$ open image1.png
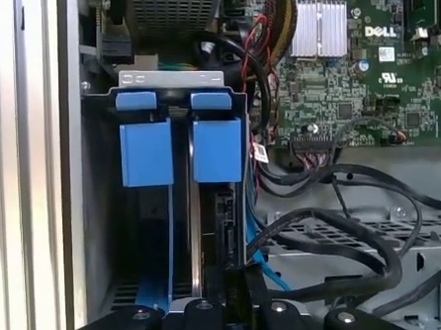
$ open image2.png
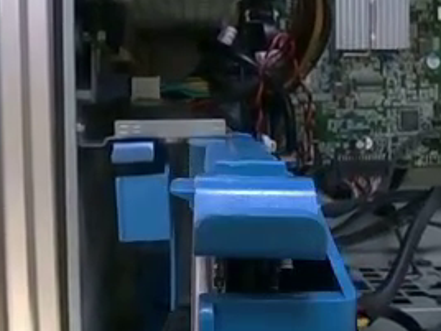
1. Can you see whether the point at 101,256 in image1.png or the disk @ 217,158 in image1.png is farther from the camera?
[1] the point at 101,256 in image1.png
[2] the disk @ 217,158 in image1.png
1
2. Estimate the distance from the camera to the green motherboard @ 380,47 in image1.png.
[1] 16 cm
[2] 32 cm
2
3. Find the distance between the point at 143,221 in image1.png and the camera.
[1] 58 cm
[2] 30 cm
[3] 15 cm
2
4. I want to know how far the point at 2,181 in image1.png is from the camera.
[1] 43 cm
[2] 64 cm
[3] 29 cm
3
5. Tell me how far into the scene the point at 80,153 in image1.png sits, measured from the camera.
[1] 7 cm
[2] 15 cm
2
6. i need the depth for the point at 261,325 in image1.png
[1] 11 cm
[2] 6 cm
1
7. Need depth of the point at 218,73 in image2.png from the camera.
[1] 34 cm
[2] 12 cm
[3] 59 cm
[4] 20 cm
1
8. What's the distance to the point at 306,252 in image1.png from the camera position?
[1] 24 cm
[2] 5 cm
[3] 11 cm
1
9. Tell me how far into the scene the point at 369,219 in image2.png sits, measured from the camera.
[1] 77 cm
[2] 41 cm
2
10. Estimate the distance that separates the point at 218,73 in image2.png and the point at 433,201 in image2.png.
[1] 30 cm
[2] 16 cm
2
